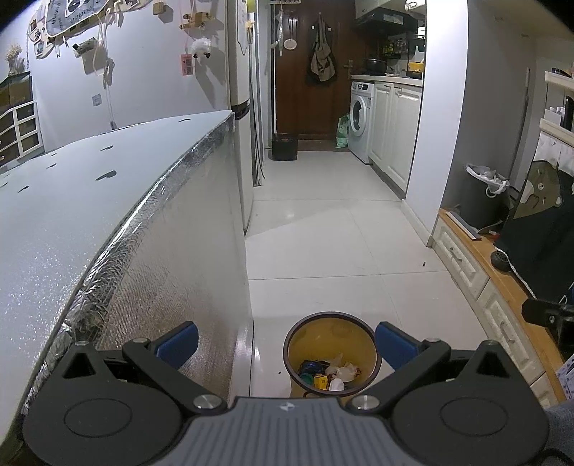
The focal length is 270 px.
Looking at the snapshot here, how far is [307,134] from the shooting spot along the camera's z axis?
9.697 feet

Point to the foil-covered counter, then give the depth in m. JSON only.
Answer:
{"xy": [118, 229], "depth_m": 0.138}

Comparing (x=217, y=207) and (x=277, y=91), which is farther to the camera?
(x=277, y=91)

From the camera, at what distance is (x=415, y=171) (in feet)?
4.82

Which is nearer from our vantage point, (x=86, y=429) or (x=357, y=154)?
(x=86, y=429)

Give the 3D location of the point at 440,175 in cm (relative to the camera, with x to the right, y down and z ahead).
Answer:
(81.5, -45.7, 119.7)

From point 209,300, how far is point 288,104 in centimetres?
298.4

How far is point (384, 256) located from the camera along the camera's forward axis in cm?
132.3

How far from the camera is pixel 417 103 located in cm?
130.6

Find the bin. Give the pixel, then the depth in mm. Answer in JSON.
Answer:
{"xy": [330, 355], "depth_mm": 779}

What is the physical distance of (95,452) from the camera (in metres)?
0.03

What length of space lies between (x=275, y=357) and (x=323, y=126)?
111.77 inches

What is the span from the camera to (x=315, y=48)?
7.476ft

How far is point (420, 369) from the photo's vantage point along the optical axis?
0.240ft

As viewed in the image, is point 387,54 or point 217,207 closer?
point 217,207

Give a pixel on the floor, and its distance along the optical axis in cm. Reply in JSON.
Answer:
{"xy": [334, 229], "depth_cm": 150.7}

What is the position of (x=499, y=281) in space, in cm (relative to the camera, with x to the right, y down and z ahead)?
(84.3, 7.6, 81.0)

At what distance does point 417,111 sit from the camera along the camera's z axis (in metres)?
1.33

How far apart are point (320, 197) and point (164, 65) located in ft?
4.31

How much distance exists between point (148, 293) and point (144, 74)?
1189 millimetres
